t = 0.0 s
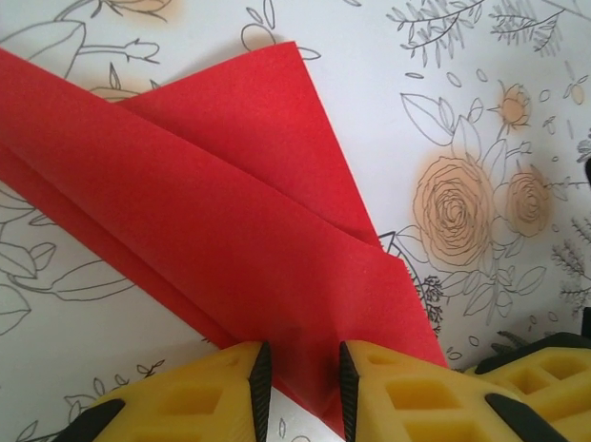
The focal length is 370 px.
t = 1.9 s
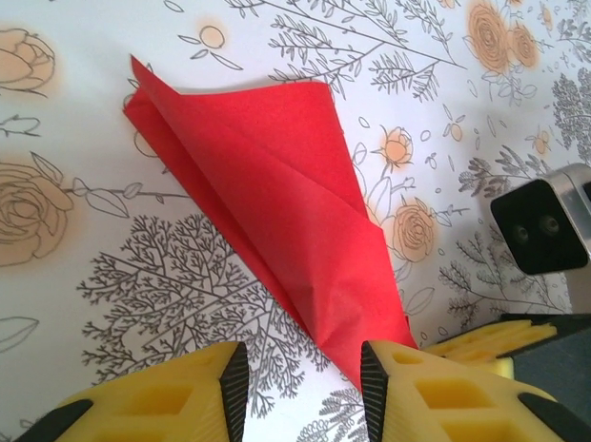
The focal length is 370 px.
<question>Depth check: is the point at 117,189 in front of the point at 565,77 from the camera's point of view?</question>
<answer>yes</answer>
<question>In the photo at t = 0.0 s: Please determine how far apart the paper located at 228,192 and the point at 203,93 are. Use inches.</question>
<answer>about 1.0 inches</answer>
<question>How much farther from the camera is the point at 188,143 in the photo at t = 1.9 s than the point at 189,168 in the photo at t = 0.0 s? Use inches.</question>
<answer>1.2 inches</answer>
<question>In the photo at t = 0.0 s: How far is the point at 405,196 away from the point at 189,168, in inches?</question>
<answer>about 2.8 inches</answer>
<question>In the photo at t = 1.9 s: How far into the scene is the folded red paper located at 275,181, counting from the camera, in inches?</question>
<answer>about 4.6 inches</answer>
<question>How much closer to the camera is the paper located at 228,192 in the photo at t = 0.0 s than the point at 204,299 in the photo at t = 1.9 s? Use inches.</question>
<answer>1.2 inches</answer>
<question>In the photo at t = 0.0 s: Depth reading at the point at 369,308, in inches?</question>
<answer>about 4.0 inches</answer>
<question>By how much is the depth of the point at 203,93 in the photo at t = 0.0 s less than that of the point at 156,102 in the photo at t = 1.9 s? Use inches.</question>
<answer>0.9 inches</answer>
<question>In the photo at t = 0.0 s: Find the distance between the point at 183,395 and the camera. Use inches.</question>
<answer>about 2.8 inches</answer>
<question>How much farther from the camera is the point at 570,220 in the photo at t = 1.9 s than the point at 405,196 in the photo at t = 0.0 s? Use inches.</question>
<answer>1.2 inches</answer>
